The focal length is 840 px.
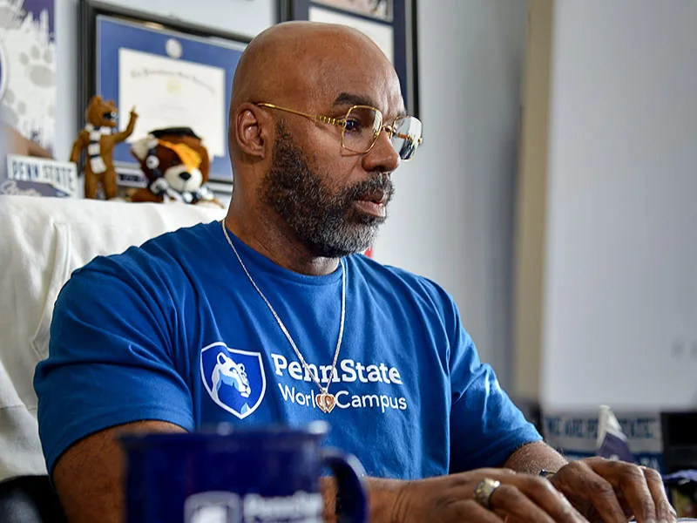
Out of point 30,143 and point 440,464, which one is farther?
point 30,143

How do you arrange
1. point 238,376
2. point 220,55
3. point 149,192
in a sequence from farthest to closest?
point 220,55 > point 149,192 > point 238,376

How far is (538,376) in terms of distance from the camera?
2918 millimetres

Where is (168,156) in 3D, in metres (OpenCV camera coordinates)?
(-0.39, -0.23, 1.84)

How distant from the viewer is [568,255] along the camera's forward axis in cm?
296

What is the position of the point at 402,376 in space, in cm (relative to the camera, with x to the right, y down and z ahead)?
(9, 18, 132)

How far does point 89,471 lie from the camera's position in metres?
0.90

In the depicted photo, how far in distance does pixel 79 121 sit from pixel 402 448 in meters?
1.26

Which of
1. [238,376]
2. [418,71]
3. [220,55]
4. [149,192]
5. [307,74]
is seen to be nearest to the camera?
[238,376]

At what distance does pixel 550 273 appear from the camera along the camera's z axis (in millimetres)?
2936

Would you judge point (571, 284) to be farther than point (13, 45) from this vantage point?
Yes

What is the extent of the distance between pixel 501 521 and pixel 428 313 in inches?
33.4

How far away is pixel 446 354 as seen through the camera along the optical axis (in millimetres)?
1400

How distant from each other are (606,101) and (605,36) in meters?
0.24

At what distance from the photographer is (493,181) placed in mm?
3105

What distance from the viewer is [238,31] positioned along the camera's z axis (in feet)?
7.85

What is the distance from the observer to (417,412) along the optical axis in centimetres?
131

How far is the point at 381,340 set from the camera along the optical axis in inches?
52.6

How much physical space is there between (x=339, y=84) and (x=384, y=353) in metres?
0.43

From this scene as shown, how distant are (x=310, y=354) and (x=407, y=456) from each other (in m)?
0.21

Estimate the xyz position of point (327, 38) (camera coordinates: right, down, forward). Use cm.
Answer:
(-3, -36, 135)

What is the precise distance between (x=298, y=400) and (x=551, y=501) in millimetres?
596

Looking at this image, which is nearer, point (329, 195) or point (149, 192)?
point (329, 195)
